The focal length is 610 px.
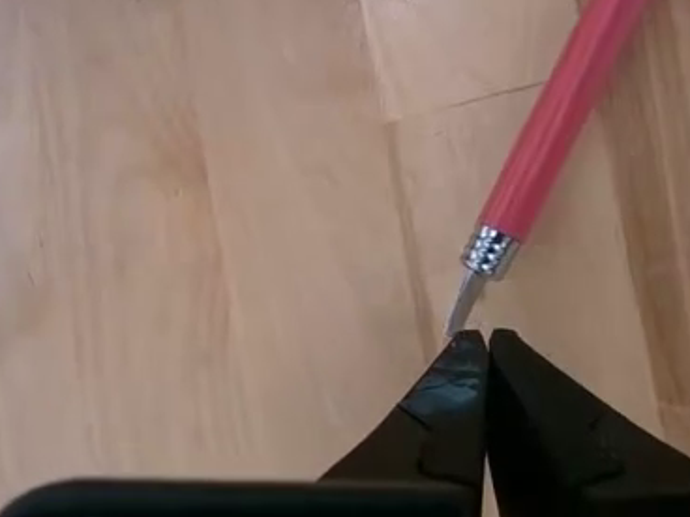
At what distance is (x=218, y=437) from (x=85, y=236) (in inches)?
2.48

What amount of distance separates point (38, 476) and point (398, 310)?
11.0 centimetres

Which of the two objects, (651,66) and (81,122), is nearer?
(651,66)

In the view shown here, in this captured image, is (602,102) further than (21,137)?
No

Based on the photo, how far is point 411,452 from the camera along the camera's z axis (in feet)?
0.21

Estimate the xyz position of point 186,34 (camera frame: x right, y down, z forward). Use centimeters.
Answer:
(-3.9, -5.6, 15.7)

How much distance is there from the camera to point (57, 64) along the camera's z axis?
0.563ft

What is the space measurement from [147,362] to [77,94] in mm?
73

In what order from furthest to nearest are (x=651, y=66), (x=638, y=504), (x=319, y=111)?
(x=319, y=111) > (x=651, y=66) > (x=638, y=504)

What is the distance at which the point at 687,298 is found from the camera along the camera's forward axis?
0.371 feet

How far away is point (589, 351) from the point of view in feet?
0.39

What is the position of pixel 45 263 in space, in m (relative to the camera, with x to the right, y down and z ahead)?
(-0.078, 0.001, 0.172)

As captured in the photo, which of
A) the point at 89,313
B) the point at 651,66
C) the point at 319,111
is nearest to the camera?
the point at 651,66

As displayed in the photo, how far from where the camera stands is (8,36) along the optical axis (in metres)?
0.18

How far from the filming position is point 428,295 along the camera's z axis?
133 mm

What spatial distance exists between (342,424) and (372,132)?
0.07 meters

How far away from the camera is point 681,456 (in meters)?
0.06

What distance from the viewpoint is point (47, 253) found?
6.75 inches

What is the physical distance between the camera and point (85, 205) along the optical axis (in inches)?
6.59

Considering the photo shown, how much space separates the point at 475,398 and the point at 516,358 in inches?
0.62

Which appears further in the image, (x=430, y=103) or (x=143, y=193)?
(x=143, y=193)

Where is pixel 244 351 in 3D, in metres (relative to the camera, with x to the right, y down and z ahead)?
(-0.023, 0.022, 0.149)

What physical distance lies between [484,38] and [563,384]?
0.08 meters
